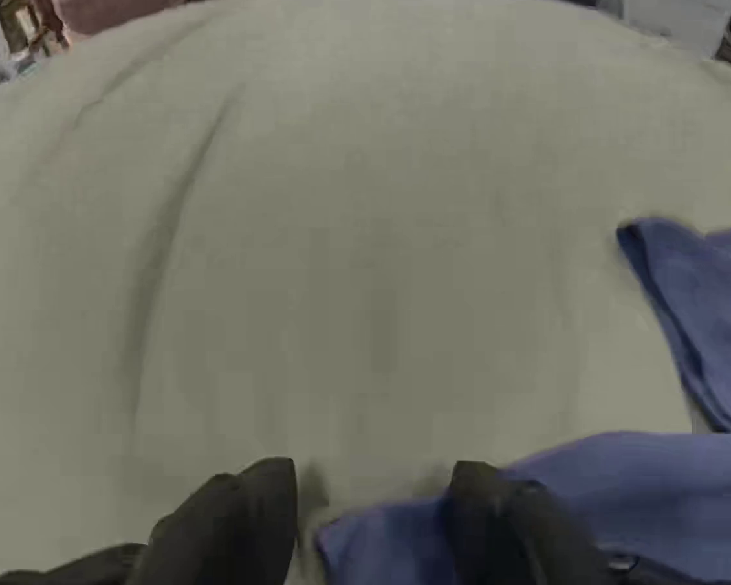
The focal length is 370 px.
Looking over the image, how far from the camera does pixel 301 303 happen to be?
13.2cm

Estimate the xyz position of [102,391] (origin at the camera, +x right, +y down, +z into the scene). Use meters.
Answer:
(-0.099, 0.036, 0.113)

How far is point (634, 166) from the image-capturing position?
18.2cm

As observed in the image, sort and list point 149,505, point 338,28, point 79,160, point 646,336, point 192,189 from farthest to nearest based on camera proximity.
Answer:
1. point 338,28
2. point 79,160
3. point 192,189
4. point 646,336
5. point 149,505

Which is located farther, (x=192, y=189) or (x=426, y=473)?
(x=192, y=189)

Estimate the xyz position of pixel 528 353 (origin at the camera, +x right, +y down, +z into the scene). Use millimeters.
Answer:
(56, 21, 119)

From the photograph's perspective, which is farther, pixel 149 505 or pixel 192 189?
pixel 192 189

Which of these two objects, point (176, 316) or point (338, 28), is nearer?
point (176, 316)

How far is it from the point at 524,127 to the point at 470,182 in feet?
0.241

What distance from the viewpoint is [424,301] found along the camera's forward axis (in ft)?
0.430

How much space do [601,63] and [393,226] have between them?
1.107 ft

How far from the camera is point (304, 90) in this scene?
0.722 feet

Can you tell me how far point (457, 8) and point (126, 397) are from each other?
19.27 inches

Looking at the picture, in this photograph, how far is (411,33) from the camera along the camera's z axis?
286mm

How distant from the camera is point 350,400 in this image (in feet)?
0.366

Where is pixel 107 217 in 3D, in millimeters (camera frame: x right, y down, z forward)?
(-137, -41, 163)

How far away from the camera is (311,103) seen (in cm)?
21.0

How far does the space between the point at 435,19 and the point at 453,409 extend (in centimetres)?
38.7

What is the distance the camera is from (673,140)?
0.683ft

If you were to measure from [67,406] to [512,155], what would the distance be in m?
0.238

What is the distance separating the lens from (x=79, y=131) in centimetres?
22.4

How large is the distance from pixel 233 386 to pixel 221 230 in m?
0.072

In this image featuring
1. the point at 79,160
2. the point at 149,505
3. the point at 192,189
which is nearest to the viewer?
the point at 149,505
